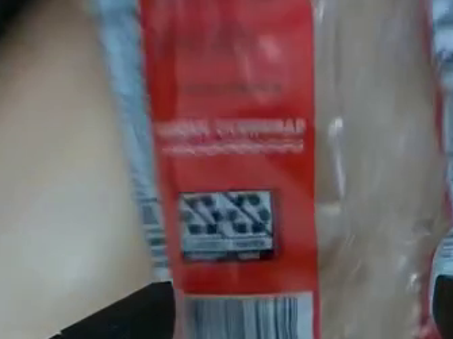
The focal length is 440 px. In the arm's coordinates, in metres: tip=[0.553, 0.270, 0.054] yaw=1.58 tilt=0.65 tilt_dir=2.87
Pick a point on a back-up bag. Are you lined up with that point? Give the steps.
Back-up bag: at (294, 178)
Where the gripper would land, going straight down: (282, 307)
Error right in the image ≈ 0.001 m
Error up in the image ≈ 0.038 m
Image right, in the arm's axes = (cos(yaw), sin(yaw)) = (cos(1.58), sin(1.58)) = (-0.009, 1.000)
Image up, in the arm's axes = (-sin(yaw), cos(yaw)) = (-1.000, -0.009)
Move = error right × image right + error up × image up = 0.001 × (-0.009, 1.000) + 0.038 × (-1.000, -0.009) = (-0.038, 0.001) m
Goal = tip + move = (0.553, 0.270) + (-0.038, 0.001) = (0.515, 0.271) m
Length of the move = √((-0.038)² + 0.001²) = 0.038 m
Lined up (within 0.02 m)? 0.038 ≥ 0.02, so no
